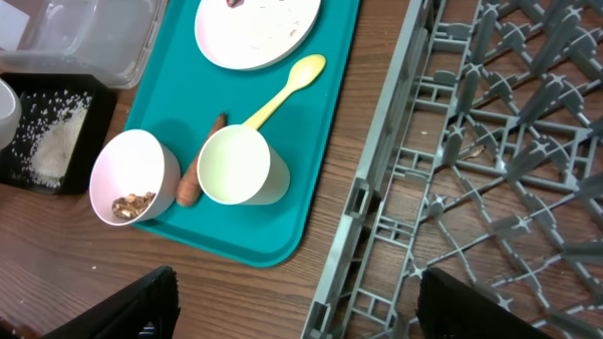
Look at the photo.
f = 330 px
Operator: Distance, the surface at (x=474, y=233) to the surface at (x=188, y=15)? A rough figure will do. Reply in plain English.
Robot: My estimate is 49cm.
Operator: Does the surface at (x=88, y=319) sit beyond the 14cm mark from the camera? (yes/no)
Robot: no
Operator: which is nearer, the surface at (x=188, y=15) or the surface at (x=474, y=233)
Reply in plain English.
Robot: The surface at (x=474, y=233), by the look of it.
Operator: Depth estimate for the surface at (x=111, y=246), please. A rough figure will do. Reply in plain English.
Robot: It's roughly 44cm from the lens.
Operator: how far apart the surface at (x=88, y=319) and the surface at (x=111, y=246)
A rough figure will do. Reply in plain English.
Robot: Around 44cm.
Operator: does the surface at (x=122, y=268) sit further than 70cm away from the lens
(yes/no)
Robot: no
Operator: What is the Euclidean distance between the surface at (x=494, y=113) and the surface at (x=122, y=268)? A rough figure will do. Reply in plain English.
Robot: I get 47cm.
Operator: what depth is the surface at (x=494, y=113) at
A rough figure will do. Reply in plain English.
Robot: It's about 30cm away.
